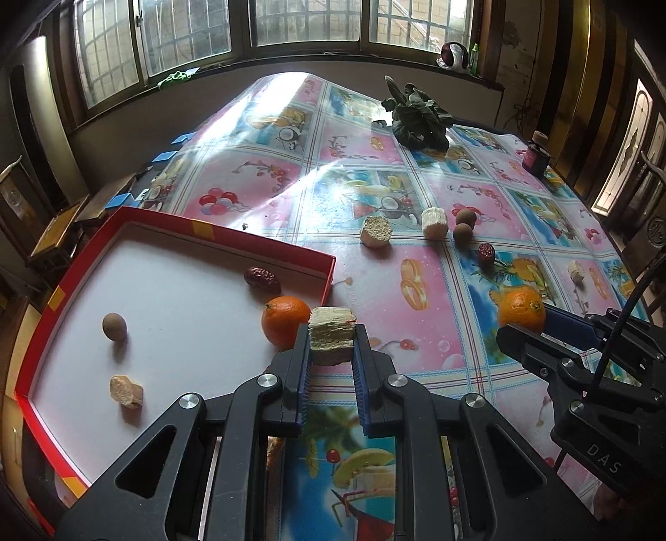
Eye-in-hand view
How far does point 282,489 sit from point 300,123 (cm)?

Just about 44.9 centimetres.

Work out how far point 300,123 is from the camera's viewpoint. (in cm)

Roughly 36.2 centimetres from the viewpoint.

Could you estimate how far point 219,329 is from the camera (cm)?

17.5 centimetres or so.

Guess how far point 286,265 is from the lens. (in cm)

It's 21.2 centimetres away.

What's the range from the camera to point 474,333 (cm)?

18.1 centimetres from the camera.

